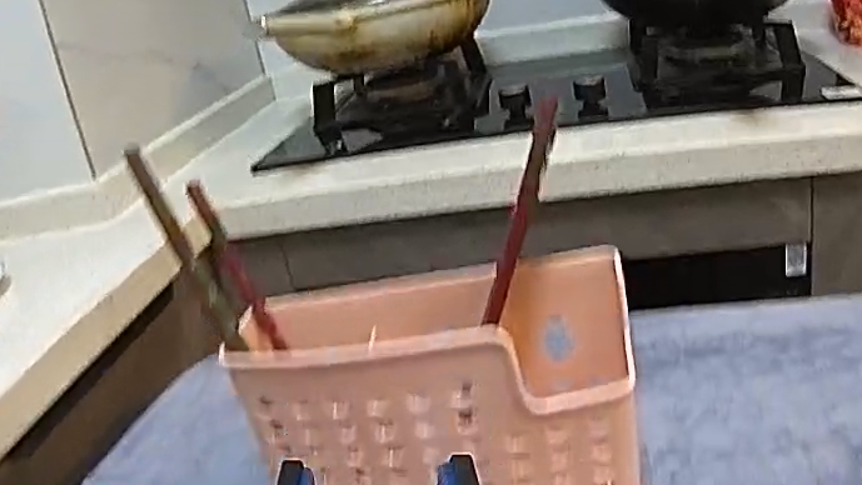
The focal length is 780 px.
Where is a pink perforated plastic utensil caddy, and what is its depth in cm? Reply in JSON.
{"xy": [392, 378], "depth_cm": 33.3}
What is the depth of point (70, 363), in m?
0.65
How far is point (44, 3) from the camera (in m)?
0.82
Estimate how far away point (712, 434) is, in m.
0.43
